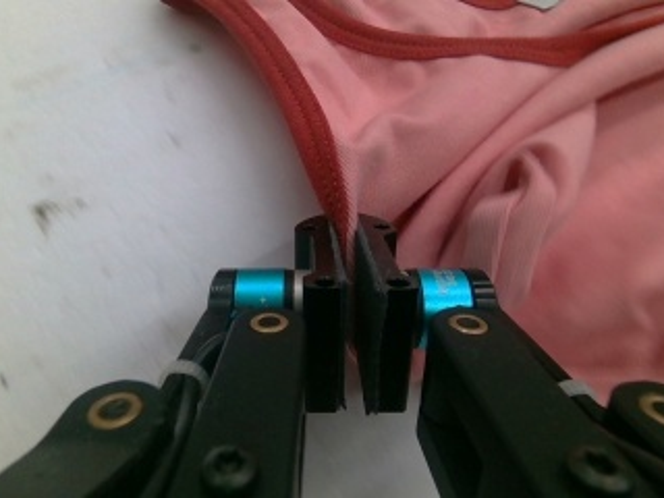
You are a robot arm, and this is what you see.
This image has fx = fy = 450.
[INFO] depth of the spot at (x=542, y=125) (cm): 15.3
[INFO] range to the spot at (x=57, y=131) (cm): 12.7
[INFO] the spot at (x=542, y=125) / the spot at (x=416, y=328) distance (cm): 10.4
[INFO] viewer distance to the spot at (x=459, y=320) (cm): 7.7
